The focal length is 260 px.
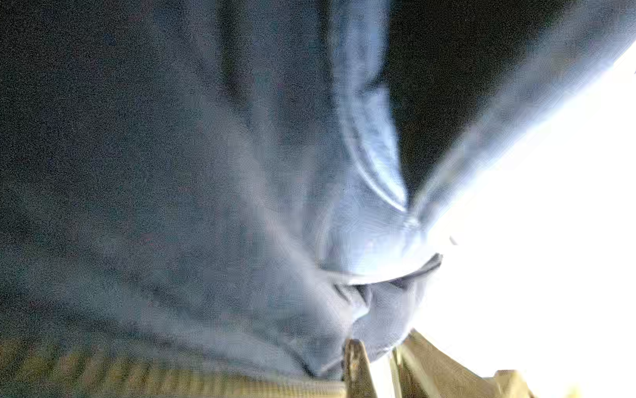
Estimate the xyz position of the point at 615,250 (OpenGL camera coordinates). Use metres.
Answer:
(0.515, -0.084, -0.409)

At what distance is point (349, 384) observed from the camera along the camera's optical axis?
0.229 ft

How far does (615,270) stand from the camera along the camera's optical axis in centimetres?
40.9

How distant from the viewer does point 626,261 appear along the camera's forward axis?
402mm

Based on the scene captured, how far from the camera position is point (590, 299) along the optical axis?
0.427 meters

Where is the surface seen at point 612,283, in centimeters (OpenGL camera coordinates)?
(51.4, -13.8, -41.2)

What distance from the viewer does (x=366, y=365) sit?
0.077m

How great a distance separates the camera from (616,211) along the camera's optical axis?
0.403m

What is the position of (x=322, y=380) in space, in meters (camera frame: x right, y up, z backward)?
(0.002, -0.047, -0.071)

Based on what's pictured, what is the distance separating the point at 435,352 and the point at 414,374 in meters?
0.021

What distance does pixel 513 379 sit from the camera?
0.543 ft

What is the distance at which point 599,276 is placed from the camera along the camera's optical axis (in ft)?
1.380

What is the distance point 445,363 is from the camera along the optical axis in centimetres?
16.4
